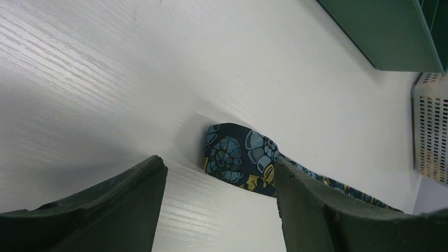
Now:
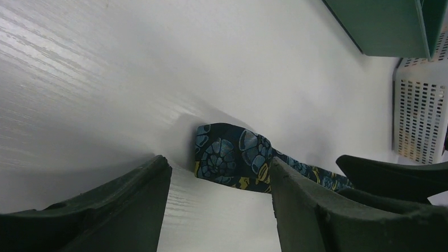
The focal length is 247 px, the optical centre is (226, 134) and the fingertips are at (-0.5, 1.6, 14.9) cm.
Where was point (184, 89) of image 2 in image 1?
[197, 92]
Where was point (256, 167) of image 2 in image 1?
[261, 166]
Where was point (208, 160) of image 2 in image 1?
[216, 155]
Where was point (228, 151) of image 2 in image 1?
[235, 149]
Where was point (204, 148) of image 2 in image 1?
[213, 145]
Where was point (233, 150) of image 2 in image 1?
[239, 148]
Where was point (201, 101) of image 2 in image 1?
[212, 104]
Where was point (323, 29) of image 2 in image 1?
[331, 43]
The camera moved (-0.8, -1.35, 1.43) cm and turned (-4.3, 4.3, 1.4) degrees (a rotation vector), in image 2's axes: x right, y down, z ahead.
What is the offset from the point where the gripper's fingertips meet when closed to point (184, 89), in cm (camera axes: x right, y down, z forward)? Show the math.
Same point in image 1: (197, 92)
Lens distortion: small
Corrected for the turn = (197, 92) rotated by (4.3, -4.3, -1.4) degrees = (176, 73)
Disparity in y = 73 − 89 = -16 px
Pixels from centre = 73 − 134 = -61 px
Depth = (focal length × move down − pixels from centre × move ahead) ÷ disparity = (247 × (-1.35) − (-61) × 1.43) ÷ (-16) = (-333.45 − (-87.23)) ÷ (-16) = -246.22 ÷ (-16) = 15.4 cm
Right of the camera = (x − centre x) × depth ÷ focal length = (184 − 226) × 15.4 ÷ 247 = -2.6 cm
Down from the camera = (y − centre y) × depth ÷ focal length = (89 − 134) × 15.4 ÷ 247 = -2.8 cm
Offset = (right, down, depth) − fingertips = (-2.6, -2.8, 15.4) − (-0.5, 1.6, 14.9) = (-2.1, -4.4, 0.5) cm
Between the fingers? no
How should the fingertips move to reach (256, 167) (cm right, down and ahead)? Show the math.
Same point in image 1: (261, 166)
Lens distortion: small
Corrected for the turn = (261, 166) rotated by (4.3, -4.3, -1.4) degrees = (243, 146)
Disparity in y = 146 − 167 = -21 px
Pixels from centre = 146 − 134 = 12 px
Depth = (focal length × move down − pixels from centre × move ahead) ÷ disparity = (247 × (-1.35) − 12 × 1.43) ÷ (-21) = (-333.45 − 17.16) ÷ (-21) = -350.61 ÷ (-21) = 16.7 cm
Right of the camera = (x − centre x) × depth ÷ focal length = (256 − 226) × 16.7 ÷ 247 = 2.0 cm
Down from the camera = (y − centre y) × depth ÷ focal length = (167 − 134) × 16.7 ÷ 247 = 2.2 cm
Offset = (right, down, depth) − fingertips = (2.0, 2.2, 16.7) − (-0.5, 1.6, 14.9) = (2.5, 0.6, 1.8) cm
Between the fingers? maybe
